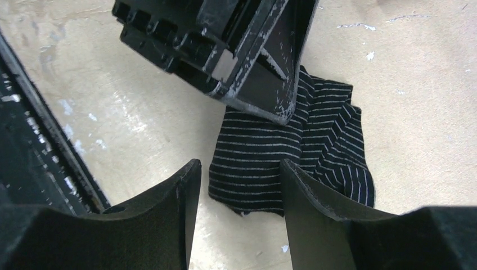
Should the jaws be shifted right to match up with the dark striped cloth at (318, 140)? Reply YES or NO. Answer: YES.
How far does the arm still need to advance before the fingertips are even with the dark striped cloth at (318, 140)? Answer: Around 1.1 inches.
